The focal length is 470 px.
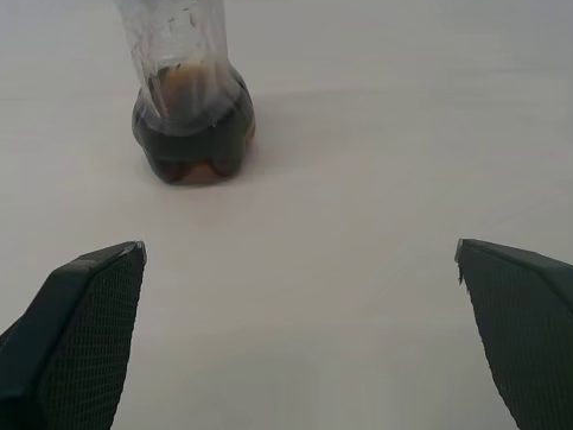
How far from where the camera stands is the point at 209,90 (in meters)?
0.207

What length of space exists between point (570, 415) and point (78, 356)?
2.78 inches

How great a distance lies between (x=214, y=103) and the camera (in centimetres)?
21.0

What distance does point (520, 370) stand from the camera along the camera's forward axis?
0.079 metres

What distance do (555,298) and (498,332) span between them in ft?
0.056

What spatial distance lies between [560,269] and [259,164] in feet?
0.571

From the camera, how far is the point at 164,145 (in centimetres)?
21.0

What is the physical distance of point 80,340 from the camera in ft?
0.215

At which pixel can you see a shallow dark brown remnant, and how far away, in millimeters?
(195, 136), 209 millimeters

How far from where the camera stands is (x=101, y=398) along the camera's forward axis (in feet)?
0.237

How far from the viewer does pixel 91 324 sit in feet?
0.229

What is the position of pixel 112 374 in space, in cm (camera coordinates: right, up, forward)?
(-2.9, -2.7, 7.7)

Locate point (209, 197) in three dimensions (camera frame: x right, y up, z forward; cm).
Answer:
(-3.7, 0.8, 21.9)

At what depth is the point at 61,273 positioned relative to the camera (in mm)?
74

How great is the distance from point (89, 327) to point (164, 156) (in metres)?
0.153
